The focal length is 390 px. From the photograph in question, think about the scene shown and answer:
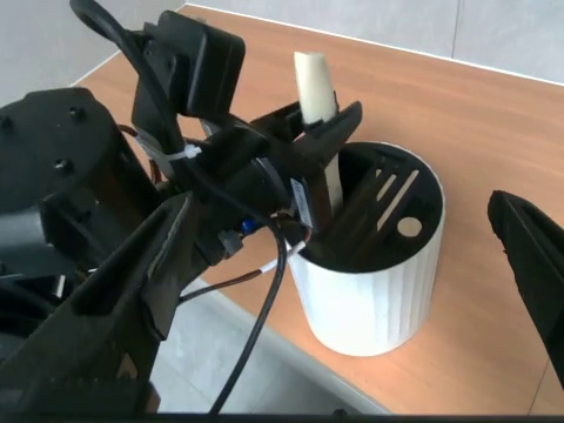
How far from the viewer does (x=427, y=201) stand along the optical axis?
1.089 ft

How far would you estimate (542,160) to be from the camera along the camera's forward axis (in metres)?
0.560

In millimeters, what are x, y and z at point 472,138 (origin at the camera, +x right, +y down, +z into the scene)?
(325, -125, 622)

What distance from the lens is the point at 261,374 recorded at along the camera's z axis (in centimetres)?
129.8

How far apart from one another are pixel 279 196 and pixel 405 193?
0.135 meters

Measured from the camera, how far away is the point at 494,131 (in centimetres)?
62.0

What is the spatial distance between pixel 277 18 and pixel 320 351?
79.4cm

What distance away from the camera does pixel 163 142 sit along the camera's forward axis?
0.234 metres

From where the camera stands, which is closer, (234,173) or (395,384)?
(234,173)

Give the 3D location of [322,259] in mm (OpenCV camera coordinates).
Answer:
(36, 41, 328)

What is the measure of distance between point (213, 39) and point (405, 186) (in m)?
0.212

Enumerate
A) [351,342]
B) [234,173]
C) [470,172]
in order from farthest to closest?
[470,172] > [351,342] > [234,173]

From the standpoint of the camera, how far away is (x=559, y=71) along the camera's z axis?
0.588m

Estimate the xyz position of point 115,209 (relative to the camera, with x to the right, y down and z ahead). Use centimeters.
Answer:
(-8.6, -0.1, 20.9)

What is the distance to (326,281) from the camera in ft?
1.105

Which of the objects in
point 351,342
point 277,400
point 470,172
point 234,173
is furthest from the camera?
point 277,400

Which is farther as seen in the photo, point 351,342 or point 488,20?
point 488,20

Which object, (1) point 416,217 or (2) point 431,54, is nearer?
(1) point 416,217

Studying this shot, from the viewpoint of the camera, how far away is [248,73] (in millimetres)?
901

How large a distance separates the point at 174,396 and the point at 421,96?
1246 mm

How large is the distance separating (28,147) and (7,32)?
0.870 metres

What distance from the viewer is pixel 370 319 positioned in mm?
372

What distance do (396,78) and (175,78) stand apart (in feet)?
2.116
